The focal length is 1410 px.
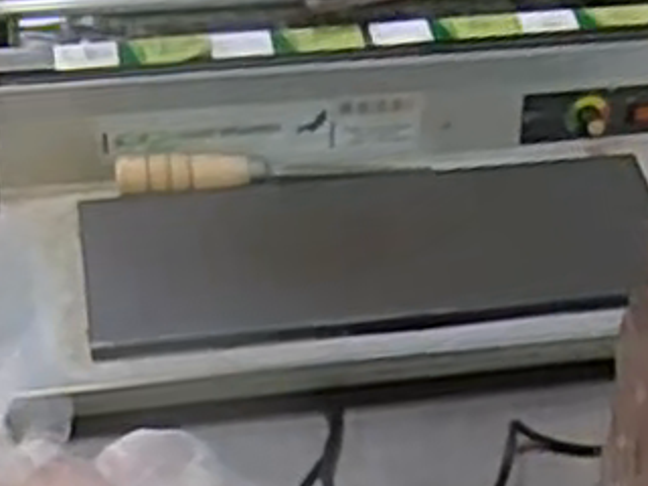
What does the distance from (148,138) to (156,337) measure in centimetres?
13.9

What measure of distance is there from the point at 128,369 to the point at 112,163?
148 mm

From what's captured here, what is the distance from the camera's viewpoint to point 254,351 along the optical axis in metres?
0.854

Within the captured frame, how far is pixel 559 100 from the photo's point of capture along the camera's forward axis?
0.963 metres

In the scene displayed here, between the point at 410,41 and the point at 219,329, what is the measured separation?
23.6 centimetres

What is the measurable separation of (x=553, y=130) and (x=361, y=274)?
0.182 m

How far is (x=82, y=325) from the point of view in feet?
2.766

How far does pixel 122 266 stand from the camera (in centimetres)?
87.3

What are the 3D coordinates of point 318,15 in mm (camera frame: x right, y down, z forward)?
(-3, -151, 933)

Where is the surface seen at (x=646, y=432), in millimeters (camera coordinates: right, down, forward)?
(112, 66, 491)

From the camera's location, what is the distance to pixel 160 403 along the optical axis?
2.722 feet

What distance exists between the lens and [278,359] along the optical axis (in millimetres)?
854

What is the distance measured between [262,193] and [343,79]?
3.62 inches

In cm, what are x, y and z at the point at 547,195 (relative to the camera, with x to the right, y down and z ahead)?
(14.9, -3.2, 94.1)

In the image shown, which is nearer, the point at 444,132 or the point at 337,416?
the point at 337,416

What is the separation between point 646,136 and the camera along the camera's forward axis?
1.000 meters

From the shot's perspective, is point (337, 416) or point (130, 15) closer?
point (337, 416)

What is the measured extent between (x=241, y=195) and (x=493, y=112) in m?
0.182

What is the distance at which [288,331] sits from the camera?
0.861 m

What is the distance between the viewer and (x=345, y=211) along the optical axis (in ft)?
3.028
